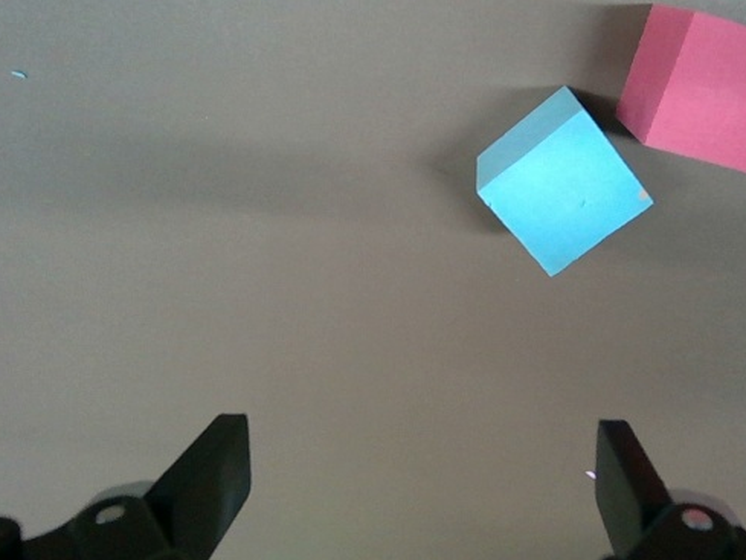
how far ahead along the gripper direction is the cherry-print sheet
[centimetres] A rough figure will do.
Not in this picture

My hand camera: how far up or down to the light blue block @ [562, 180] from my aim (centimetres)? A rough figure will do.
7 cm up

